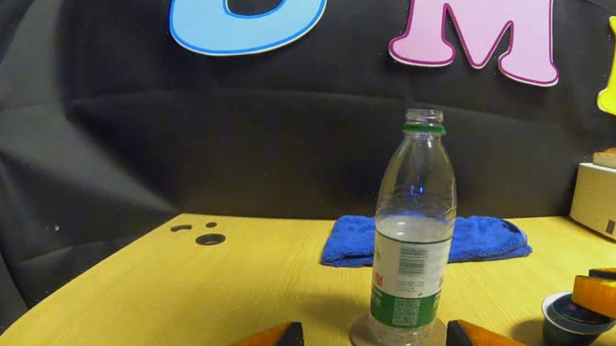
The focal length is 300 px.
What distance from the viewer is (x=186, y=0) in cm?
43.3

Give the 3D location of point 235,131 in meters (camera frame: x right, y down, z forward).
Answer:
(-0.130, -0.082, 0.524)

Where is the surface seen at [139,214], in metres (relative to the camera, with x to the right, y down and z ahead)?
(-0.388, 0.097, 0.602)

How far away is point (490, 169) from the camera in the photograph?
0.505 metres

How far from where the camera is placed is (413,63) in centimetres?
44.8

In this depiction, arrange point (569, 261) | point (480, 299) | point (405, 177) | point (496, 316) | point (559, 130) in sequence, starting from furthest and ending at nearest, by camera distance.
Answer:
point (559, 130), point (569, 261), point (480, 299), point (496, 316), point (405, 177)

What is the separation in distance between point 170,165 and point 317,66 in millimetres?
350

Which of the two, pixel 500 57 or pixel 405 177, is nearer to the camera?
pixel 405 177

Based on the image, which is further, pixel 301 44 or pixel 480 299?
pixel 301 44

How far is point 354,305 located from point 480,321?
14.2 centimetres

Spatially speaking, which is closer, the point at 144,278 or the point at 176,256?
the point at 144,278

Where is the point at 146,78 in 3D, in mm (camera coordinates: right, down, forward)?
(-324, -205, 497)

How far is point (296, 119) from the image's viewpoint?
0.504 metres

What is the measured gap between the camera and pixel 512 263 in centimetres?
35.8

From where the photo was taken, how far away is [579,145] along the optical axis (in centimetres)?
46.5

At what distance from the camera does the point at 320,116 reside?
497 mm

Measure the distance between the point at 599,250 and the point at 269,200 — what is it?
2.124ft

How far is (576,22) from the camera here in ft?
1.225

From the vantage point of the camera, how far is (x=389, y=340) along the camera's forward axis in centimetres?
22.1

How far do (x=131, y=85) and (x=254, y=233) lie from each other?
0.414 meters

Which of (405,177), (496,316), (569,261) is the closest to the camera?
(405,177)

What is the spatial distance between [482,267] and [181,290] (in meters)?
0.413

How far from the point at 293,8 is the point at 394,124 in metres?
0.284
